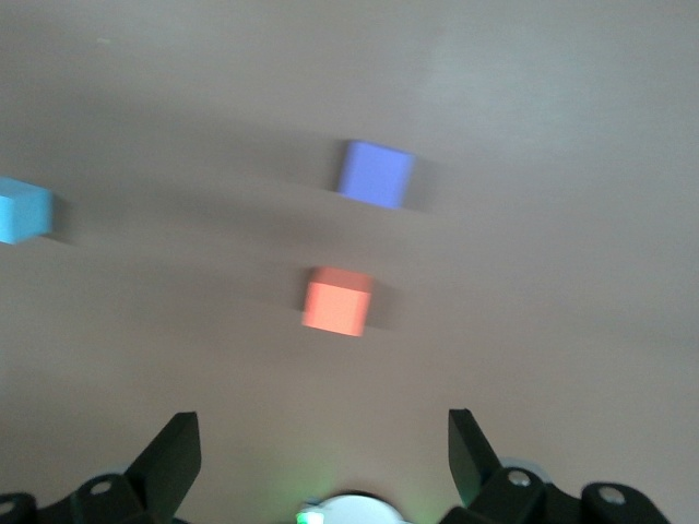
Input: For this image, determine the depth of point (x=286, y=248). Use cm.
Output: 55.2 cm.
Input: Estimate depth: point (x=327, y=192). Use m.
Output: 0.523 m.
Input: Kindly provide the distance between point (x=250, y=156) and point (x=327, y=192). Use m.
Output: 0.103 m.
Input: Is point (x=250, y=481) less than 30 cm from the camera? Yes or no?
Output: No.
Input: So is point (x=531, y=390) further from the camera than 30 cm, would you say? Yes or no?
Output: Yes.
